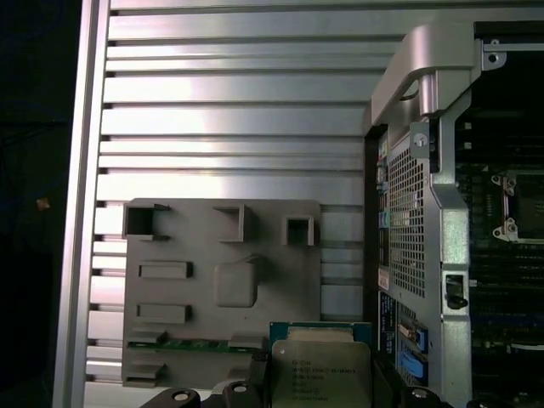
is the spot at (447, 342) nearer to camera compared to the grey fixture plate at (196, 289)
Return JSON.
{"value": true}
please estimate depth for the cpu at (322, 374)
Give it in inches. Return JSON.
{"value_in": 4.8}
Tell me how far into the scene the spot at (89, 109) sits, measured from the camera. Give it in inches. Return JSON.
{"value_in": 16.0}
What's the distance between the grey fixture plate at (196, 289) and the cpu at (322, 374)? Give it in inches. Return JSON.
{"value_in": 10.6}
